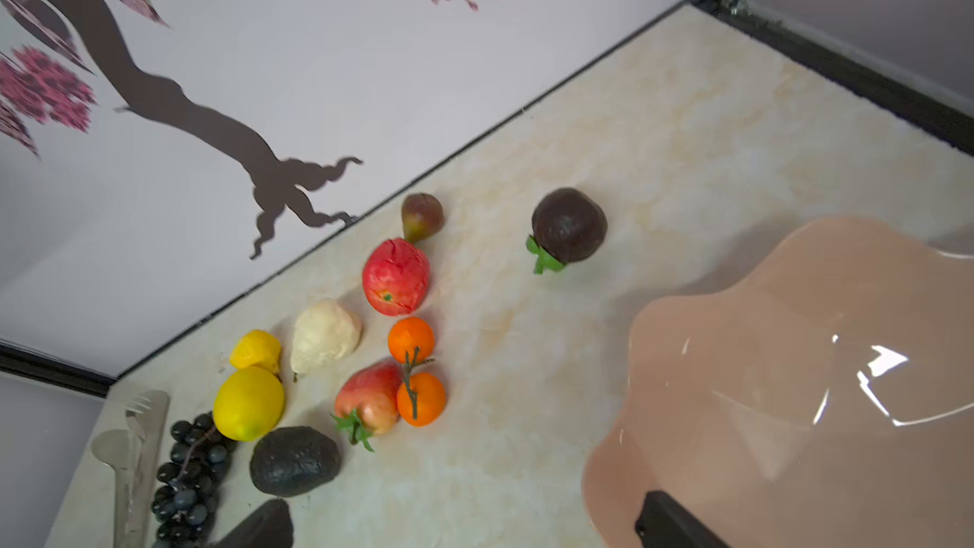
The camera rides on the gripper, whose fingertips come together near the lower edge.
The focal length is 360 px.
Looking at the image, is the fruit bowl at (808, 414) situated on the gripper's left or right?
right
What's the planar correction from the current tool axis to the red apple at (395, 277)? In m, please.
left: 0.064 metres, down: 0.047 metres
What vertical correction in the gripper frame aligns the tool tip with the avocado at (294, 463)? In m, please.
down: 0.173 metres
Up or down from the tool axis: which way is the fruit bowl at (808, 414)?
down
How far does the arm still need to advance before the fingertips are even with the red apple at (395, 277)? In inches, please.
about 10.5 inches
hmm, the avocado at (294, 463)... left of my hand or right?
left
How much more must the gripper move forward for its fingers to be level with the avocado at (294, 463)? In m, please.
about 0.168 metres
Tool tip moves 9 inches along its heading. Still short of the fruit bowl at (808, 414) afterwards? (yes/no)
no
